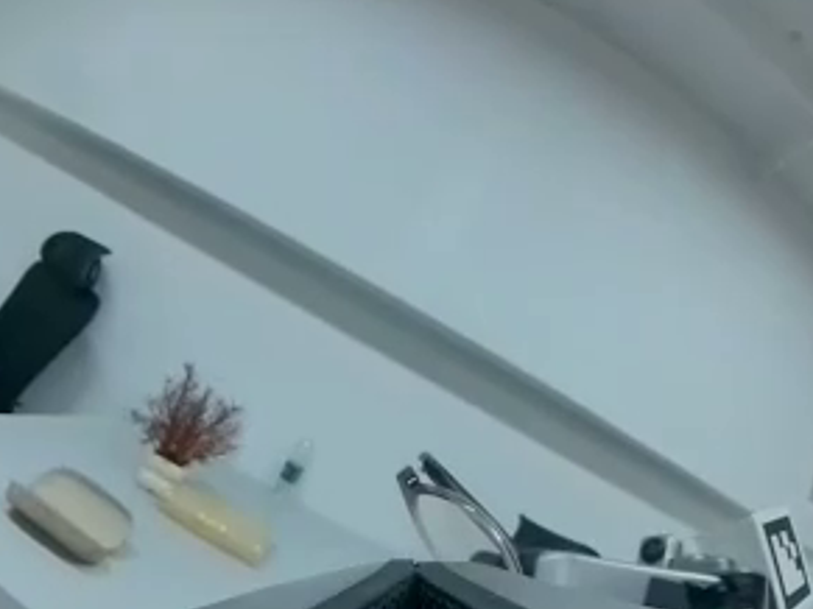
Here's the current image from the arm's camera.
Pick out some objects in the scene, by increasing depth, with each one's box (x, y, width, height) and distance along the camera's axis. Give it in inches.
1. beige plastic container: [8, 469, 126, 95], 19.6 in
2. yellow bottle: [156, 483, 118, 84], 29.3 in
3. red dried plant: [131, 363, 112, 104], 30.9 in

